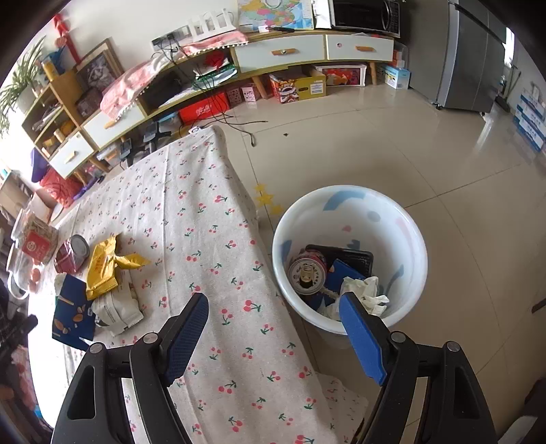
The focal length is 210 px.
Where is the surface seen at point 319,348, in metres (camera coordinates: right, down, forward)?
(0.107, 0.254, 0.443)

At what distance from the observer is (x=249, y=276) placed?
220mm

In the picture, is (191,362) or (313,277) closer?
(191,362)

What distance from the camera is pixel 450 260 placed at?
46.8 centimetres

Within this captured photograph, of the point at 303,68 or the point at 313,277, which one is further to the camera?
the point at 303,68

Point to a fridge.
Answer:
[474, 57]

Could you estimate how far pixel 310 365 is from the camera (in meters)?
0.178

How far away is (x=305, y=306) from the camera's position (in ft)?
0.649

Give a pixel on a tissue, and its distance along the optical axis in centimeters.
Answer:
(363, 290), 24.4 centimeters

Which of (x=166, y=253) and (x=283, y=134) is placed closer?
(x=166, y=253)

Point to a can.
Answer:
(307,273)

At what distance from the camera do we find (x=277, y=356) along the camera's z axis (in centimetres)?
17.7

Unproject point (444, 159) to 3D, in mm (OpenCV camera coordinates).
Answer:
(740, -352, 641)

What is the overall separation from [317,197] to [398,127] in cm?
86.0

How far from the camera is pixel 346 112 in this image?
2.767 feet

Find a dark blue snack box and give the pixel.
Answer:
[73,313]

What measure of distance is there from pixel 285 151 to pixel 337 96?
59.2 centimetres

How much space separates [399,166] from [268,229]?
54.3 centimetres

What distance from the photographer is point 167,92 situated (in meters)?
0.808

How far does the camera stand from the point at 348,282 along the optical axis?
26.7cm

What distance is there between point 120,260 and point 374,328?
0.282 meters

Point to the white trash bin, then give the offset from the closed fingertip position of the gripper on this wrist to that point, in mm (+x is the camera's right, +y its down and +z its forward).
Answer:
(392, 214), offset (158, -71, 122)
